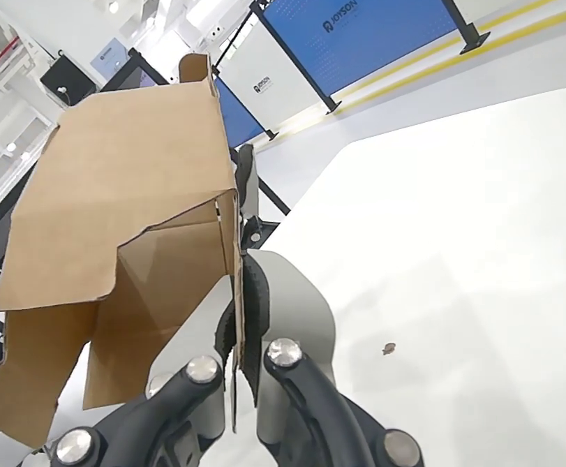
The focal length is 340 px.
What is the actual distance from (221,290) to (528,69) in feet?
6.33

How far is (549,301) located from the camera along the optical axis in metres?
0.25

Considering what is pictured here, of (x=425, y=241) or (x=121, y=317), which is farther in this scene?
(x=425, y=241)

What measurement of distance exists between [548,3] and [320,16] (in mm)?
1351

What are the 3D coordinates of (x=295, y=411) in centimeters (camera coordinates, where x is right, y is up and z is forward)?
(0.3, -3.9, 7.2)

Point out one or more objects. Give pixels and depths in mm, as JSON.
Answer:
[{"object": "carton", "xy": [122, 184], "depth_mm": 119}, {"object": "table", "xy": [513, 240], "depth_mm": 309}]

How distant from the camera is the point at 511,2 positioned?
1758 mm

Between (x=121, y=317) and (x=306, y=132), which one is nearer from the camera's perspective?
(x=121, y=317)

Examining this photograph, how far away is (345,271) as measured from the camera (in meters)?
0.45

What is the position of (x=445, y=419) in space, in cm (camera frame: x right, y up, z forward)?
(11.6, -13.4, 24.2)

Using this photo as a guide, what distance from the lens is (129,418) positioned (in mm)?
66

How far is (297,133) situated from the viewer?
140.09 inches

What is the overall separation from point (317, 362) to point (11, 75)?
5662 mm

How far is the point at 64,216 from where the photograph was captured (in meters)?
0.11

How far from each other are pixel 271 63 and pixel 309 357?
140.43 inches

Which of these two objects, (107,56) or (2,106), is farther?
(2,106)

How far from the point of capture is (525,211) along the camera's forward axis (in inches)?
12.65

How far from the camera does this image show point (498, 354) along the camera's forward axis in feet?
0.82
